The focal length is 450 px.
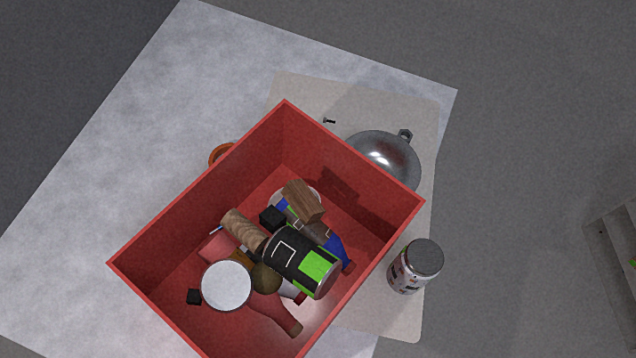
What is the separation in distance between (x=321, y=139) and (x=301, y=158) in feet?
0.380

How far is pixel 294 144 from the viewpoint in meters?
0.886

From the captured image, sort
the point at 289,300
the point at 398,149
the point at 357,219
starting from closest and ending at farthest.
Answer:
the point at 289,300 → the point at 357,219 → the point at 398,149

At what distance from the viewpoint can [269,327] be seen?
32.51 inches

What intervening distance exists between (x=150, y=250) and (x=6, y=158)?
348 millimetres

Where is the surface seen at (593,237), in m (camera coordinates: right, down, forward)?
(1.163, 0.249, 1.986)

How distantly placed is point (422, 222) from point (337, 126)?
11.41 inches

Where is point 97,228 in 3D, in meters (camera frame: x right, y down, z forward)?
(-0.445, 0.100, 0.883)

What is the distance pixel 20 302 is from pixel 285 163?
1.895 ft

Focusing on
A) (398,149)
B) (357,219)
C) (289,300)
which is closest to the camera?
(289,300)

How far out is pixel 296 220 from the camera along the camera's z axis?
0.778 meters

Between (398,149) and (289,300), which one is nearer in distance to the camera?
(289,300)

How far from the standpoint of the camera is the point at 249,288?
2.283 ft

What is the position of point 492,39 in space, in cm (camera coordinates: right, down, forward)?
(92.2, -73.7, 249.1)

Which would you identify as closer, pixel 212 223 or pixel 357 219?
pixel 212 223

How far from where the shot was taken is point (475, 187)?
6.755 ft

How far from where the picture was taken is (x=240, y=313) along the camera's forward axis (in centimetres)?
83.1

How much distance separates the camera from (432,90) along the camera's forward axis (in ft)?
3.696

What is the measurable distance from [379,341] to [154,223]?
1.263m

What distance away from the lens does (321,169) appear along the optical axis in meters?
0.885

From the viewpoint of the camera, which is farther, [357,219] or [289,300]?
[357,219]

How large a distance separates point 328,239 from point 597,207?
1.763m

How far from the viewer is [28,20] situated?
2.432 feet
